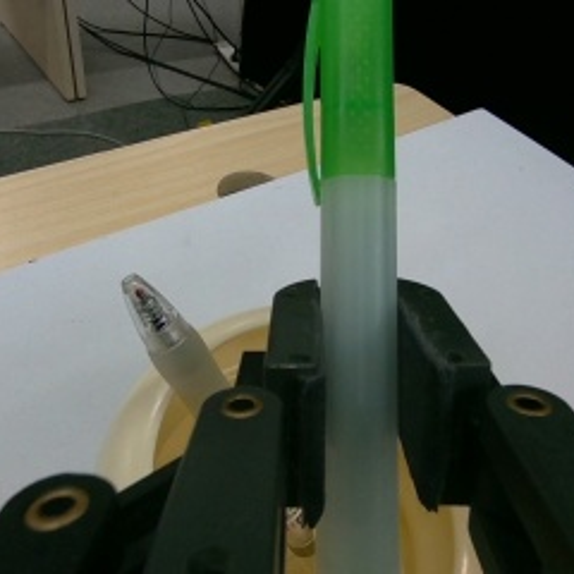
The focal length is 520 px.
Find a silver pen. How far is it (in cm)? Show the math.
Pixel: (190, 369)
Edge pixels: (149, 356), (188, 324)
Apparent size = sqrt((188 - 149)^2 + (356 - 324)^2) = 50 px
Physical size ≈ 1.0 cm
Depth = focal length * physical size / apparent size = 520 * 1.0 / 50 = 10.4 cm
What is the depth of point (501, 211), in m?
0.369
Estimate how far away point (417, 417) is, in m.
0.083
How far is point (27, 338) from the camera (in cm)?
23.2
